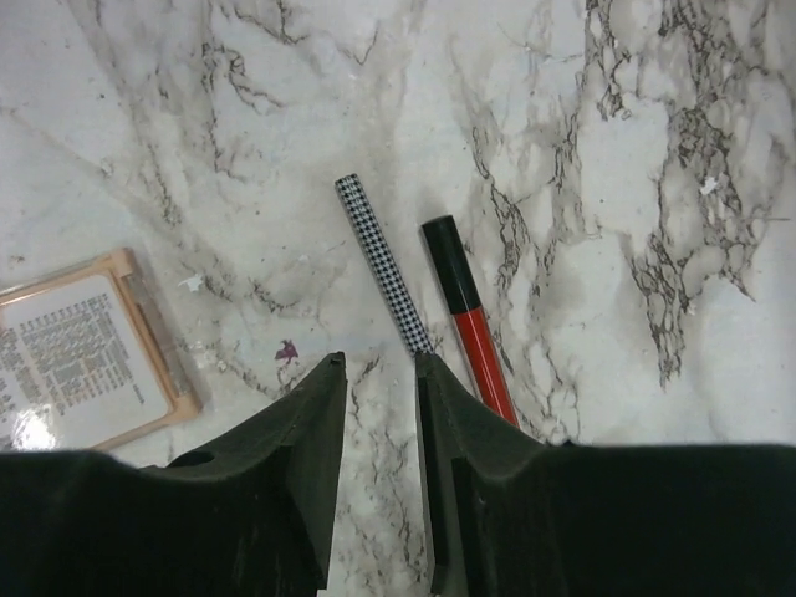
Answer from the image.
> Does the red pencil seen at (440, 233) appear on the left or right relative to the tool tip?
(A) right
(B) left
(A) right
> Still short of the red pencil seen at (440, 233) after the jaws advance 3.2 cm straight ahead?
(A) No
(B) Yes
(B) Yes
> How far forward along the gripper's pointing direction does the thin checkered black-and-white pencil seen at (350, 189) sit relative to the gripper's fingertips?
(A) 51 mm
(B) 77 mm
(B) 77 mm
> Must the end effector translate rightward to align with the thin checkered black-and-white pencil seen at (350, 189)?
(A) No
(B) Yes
(A) No
